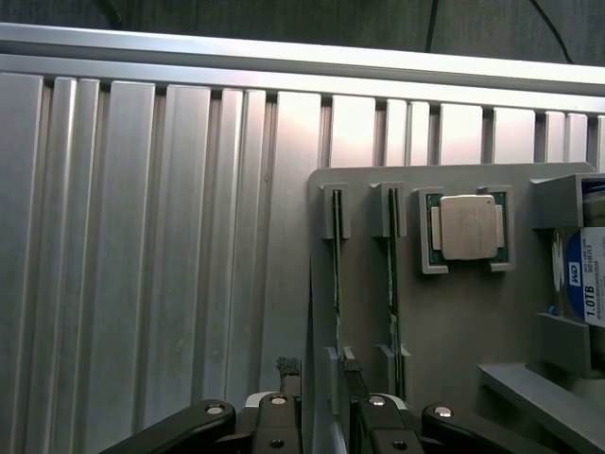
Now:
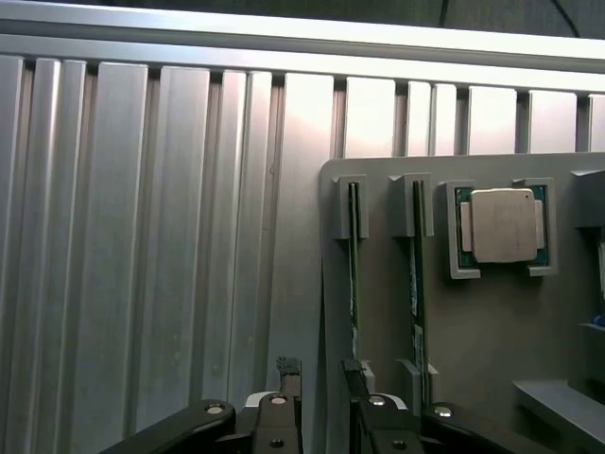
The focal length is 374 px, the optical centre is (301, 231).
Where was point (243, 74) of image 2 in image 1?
[240, 92]
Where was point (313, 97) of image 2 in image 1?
[302, 112]
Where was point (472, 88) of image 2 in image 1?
[443, 105]
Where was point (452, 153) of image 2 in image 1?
[425, 162]
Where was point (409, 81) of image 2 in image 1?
[388, 99]
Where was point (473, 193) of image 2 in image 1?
[442, 199]
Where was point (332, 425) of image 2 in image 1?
[318, 403]
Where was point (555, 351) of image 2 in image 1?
[514, 337]
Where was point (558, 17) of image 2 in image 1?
[543, 24]
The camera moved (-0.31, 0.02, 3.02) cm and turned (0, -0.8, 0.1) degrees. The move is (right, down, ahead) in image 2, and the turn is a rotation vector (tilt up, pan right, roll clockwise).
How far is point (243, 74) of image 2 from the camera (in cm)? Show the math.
In image 1: (240, 92)
Lens distortion: small
Without the rotation = (240, 92) rotated by (0, 0.8, -0.1) degrees = (245, 92)
Disparity in y = 92 − 74 = 18 px
Pixels from centre = 92 − 231 = -139 px
Depth = (focal length × move down − pixels from centre × move ahead) / disparity = (374 × 0.02 − (-139) × 3.02) / 18 = (7.48 − (-419.78)) / 18 = 427.26 / 18 = 23.7 cm
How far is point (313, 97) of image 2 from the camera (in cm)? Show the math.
In image 1: (302, 112)
Lens distortion: small
Without the rotation = (302, 112) rotated by (0, 0.8, -0.1) degrees = (307, 112)
Disparity in y = 112 − 97 = 15 px
Pixels from centre = 112 − 231 = -119 px
Depth = (focal length × move down − pixels from centre × move ahead) / disparity = (374 × 0.02 − (-119) × 3.02) / 15 = (7.48 − (-359.38)) / 15 = 366.86 / 15 = 24.5 cm
